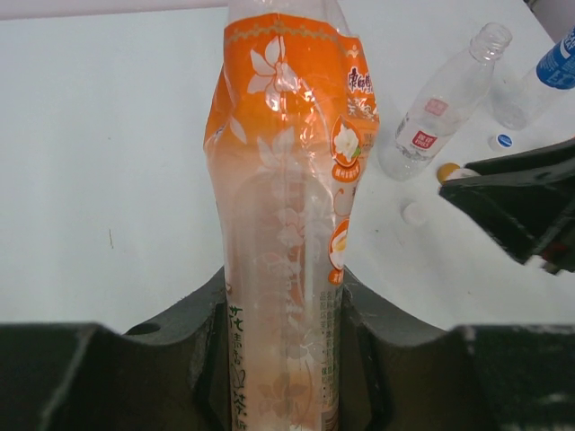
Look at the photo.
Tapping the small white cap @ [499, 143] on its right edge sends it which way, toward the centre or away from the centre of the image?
toward the centre
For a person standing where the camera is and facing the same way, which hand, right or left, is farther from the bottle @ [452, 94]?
left
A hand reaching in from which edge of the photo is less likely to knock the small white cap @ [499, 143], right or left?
left
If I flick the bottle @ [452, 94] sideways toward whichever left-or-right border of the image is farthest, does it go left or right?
left
